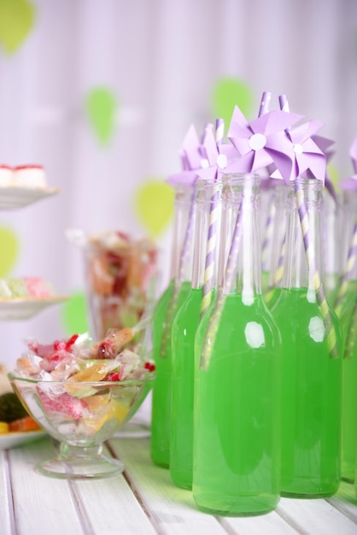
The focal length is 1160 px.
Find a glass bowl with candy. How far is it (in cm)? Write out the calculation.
Position in the image: (82, 397)
Edges: (67, 478), (109, 331)
Size in the image = sqrt((109 - 67)^2 + (478 - 331)^2) = 153 px
Real size ≈ 11.3 cm
Distance = focal length * real size / size in the image = 1160 * 11.3 / 153 = 85.7 cm
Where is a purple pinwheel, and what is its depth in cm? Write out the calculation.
Position in the image: (262, 142)
Edges: (231, 141), (290, 143)
Size in the image = sqrt((290 - 231)^2 + (143 - 141)^2) = 59 px
Real size ≈ 4.3 cm
Distance = focal length * real size / size in the image = 1160 * 4.3 / 59 = 84.5 cm
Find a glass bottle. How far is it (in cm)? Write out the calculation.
Position in the image: (238, 372)
Edges: (236, 513), (241, 174)
Size in the image = sqrt((241 - 236)^2 + (513 - 174)^2) = 339 px
Real size ≈ 22.7 cm
Distance = focal length * real size / size in the image = 1160 * 22.7 / 339 = 77.7 cm
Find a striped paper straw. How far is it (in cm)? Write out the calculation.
Position in the image: (228, 268)
Edges: (205, 368), (266, 91)
Size in the image = sqrt((266 - 205)^2 + (368 - 91)^2) = 284 px
Real size ≈ 19.1 cm
Distance = focal length * real size / size in the image = 1160 * 19.1 / 284 = 78.0 cm
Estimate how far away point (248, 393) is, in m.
0.774
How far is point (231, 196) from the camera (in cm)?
78.3
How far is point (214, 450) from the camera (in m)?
0.776
